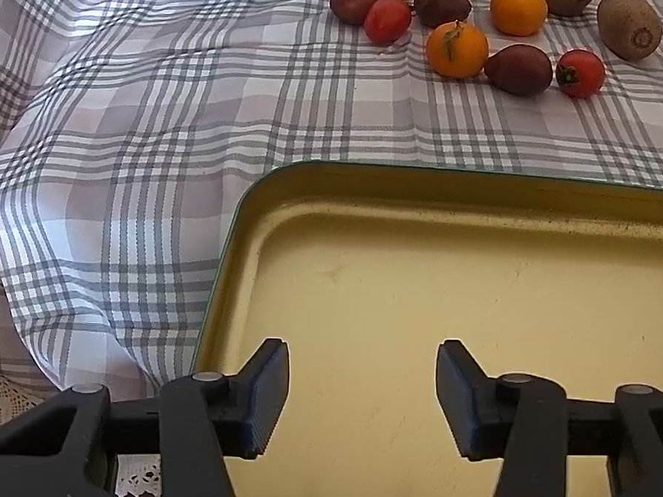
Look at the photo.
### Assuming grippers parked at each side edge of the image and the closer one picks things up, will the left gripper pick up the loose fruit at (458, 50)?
no

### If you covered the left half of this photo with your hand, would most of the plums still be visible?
yes

